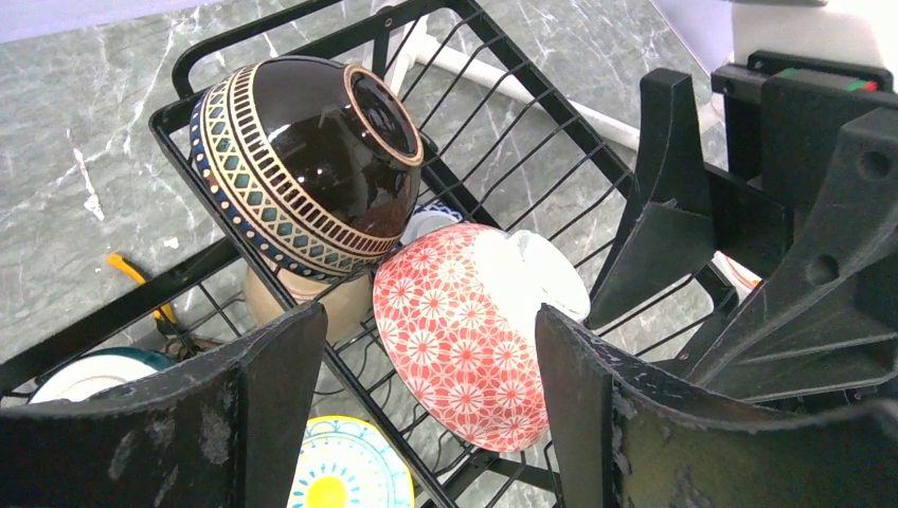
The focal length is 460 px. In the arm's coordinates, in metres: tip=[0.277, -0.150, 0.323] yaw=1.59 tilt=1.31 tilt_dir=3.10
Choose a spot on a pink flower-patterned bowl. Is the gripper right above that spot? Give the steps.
Pink flower-patterned bowl: at (466, 285)
Going straight down, the gripper lands at: (410, 336)
Gap right in the picture: about 0.019 m
Gap up in the picture: about 0.019 m
Picture right, in the arm's axes = (cos(yaw), sin(yaw)) = (cos(1.59), sin(1.59)) = (-0.019, 1.000)
Picture up, in the arm's axes = (-sin(yaw), cos(yaw)) = (-1.000, -0.019)
Move = gap right * picture right + gap up * picture up = 0.019 * (-0.019, 1.000) + 0.019 * (-1.000, -0.019) = (-0.019, 0.019) m
Target = tip + move = (0.277, -0.150) + (-0.019, 0.019) = (0.258, -0.131) m
Distance to move = sqrt((-0.019)^2 + 0.019^2) = 0.027 m
Lined up (within 0.02 m)? 0.027 >= 0.02, so no
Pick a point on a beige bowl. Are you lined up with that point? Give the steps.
Beige bowl: at (347, 301)
Going straight down, the gripper lands at: (410, 336)
Gap right in the picture: about -0.022 m
Gap up in the picture: about 0.075 m
Picture right, in the arm's axes = (cos(yaw), sin(yaw)) = (cos(1.59), sin(1.59)) = (-0.019, 1.000)
Picture up, in the arm's axes = (-sin(yaw), cos(yaw)) = (-1.000, -0.019)
Move = gap right * picture right + gap up * picture up = -0.022 * (-0.019, 1.000) + 0.075 * (-1.000, -0.019) = (-0.075, -0.023) m
Target = tip + move = (0.277, -0.150) + (-0.075, -0.023) = (0.202, -0.173) m
Distance to move = sqrt((-0.075)^2 + (-0.023)^2) = 0.078 m
Lined up (within 0.02 m)? 0.078 >= 0.02, so no
